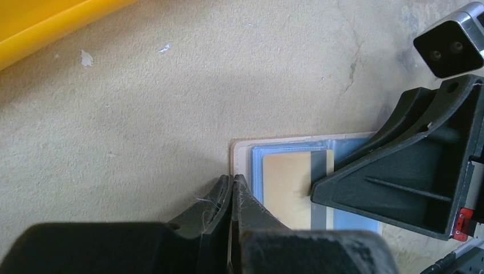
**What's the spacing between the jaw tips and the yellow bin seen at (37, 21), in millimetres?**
It measures 111 millimetres.

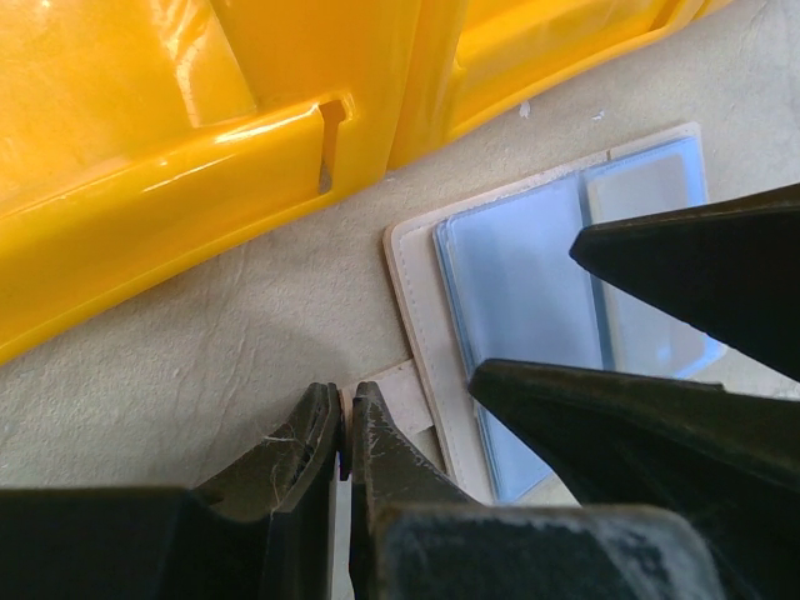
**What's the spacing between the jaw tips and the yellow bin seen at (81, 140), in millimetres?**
It measures 89 millimetres.

